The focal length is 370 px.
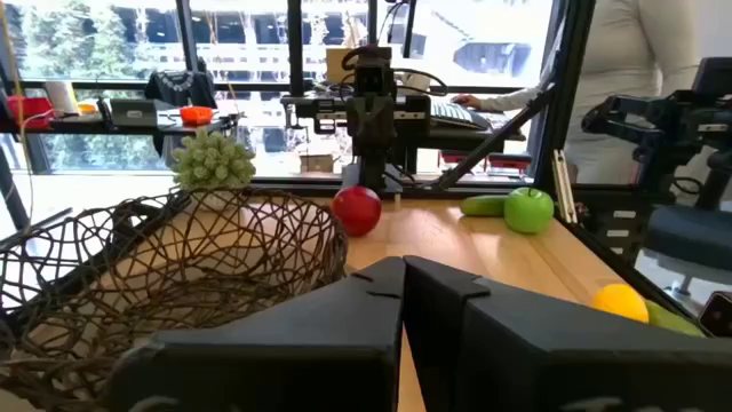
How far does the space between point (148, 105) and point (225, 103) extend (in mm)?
1035

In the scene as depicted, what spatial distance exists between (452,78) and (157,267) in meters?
2.577

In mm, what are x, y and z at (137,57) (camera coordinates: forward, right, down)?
(2914, -1841, -1200)

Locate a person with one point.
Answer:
[641, 69]

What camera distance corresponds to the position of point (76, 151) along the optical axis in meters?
3.132

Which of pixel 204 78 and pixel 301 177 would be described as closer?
pixel 301 177

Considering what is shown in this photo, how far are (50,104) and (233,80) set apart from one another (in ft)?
4.034

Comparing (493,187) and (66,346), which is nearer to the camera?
(66,346)

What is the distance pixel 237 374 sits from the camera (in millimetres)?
43

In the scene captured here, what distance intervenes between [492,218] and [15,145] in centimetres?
367.4

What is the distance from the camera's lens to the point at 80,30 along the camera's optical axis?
284.3 centimetres

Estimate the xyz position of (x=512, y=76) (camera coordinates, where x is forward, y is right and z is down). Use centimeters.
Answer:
(267.3, 104.3, -96.2)

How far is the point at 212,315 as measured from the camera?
42.2 cm

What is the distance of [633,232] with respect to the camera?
74.1cm

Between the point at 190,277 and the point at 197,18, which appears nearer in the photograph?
the point at 190,277

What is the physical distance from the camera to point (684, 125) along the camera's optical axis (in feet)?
2.031

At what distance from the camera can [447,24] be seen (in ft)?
8.392

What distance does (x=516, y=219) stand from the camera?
2.070 ft
